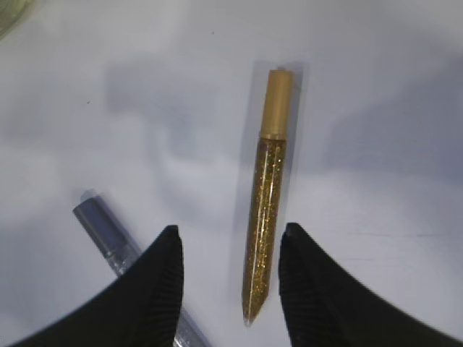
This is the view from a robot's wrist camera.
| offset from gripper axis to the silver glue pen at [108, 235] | left 6.5 cm and down 4.5 cm |
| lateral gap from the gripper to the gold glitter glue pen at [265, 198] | right 1.9 cm |
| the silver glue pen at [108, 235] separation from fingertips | 10.1 cm |
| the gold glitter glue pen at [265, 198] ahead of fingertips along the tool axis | 5.0 cm |
